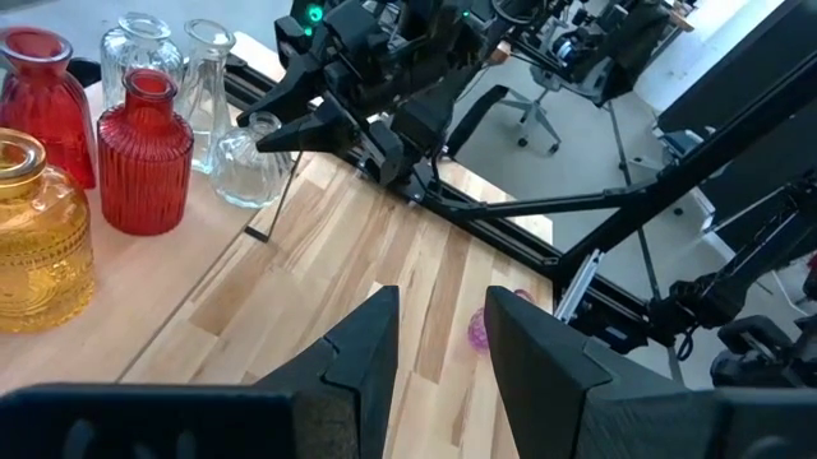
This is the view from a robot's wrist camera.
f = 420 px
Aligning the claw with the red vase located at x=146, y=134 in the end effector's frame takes 19.0 cm left and 2.4 cm up.
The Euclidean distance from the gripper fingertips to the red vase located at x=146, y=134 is 26.7 cm.
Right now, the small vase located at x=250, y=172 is 32.4 cm from the gripper tips.
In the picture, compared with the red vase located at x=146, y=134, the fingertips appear lower.
